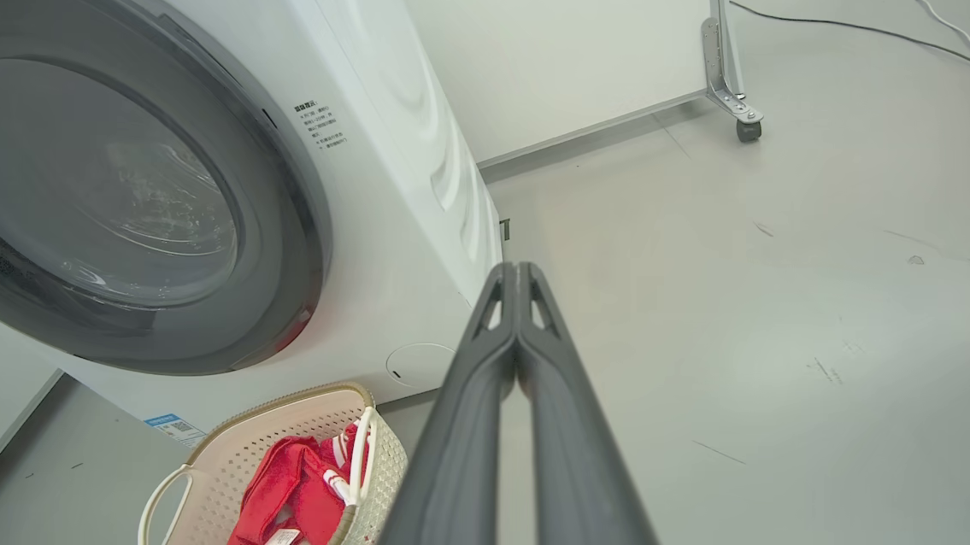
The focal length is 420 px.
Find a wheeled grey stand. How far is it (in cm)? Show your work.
Position in the image: (749, 127)
Edges: (702, 36), (751, 141)
Size in pixels = √((751 - 702)² + (141 - 36)²) = 116 px
Physical size ≈ 23.2 cm
Distance = focal length × physical size / size in pixels = 420 × 23.2 / 116 = 84.0 cm
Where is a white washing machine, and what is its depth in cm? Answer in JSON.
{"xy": [179, 295], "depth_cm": 47.0}
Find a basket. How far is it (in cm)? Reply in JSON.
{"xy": [315, 411], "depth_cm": 52.9}
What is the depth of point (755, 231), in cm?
63.8
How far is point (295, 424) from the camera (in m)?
0.539
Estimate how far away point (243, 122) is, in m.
0.309
